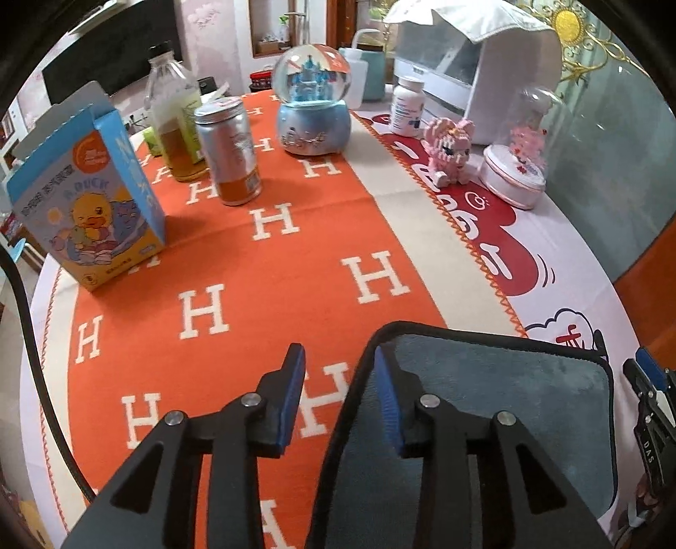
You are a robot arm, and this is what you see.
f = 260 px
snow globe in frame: Yes
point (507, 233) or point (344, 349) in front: Point (344, 349)
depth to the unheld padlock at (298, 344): No unheld padlock visible
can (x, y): (230, 156)
